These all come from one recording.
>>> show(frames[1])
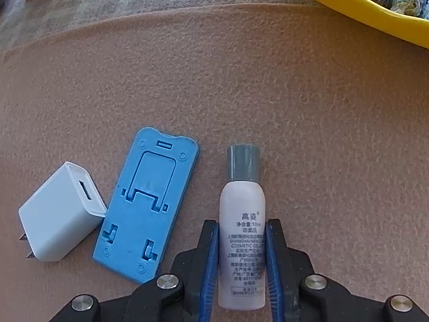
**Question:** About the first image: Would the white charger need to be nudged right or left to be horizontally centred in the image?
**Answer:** right

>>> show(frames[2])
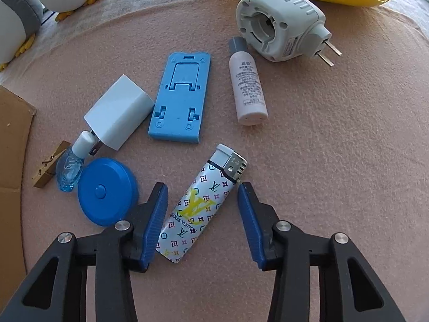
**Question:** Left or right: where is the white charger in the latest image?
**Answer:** right

